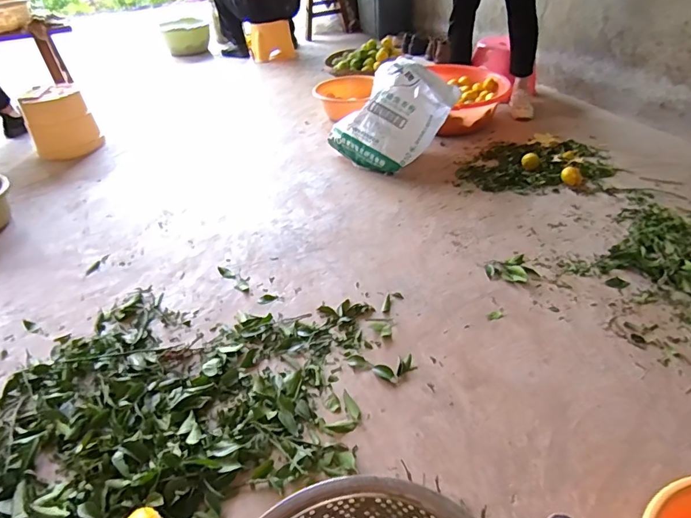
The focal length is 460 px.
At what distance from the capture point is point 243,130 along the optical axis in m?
2.100

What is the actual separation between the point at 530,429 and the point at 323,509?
43.5 cm

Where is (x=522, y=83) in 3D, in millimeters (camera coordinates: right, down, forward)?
(766, -763, 1981)

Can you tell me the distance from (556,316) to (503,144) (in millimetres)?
928

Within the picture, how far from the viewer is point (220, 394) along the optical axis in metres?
0.942

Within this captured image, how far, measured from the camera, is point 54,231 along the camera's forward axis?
4.857 feet

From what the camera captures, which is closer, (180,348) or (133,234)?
(180,348)

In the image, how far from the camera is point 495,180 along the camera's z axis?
1564mm

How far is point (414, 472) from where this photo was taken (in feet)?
2.623

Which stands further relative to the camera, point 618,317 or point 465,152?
point 465,152

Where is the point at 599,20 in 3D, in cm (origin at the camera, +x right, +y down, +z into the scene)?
(105.8, -99.3, 190.0)

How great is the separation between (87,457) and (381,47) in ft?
7.455

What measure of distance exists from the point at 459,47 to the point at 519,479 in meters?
1.901

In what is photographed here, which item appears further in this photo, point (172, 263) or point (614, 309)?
point (172, 263)

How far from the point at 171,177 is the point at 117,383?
954mm

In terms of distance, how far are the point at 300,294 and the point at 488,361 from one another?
0.486m

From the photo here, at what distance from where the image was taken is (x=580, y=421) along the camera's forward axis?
0.874 metres

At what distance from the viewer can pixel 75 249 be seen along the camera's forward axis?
4.569 ft

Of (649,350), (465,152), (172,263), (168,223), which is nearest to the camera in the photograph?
(649,350)

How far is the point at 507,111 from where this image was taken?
6.329ft

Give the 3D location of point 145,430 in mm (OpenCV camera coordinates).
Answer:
(-387, 333, 886)

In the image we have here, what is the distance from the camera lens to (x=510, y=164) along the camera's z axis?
1.637 m

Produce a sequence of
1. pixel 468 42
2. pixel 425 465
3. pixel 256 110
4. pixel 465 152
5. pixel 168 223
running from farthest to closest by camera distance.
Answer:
pixel 256 110 → pixel 468 42 → pixel 465 152 → pixel 168 223 → pixel 425 465
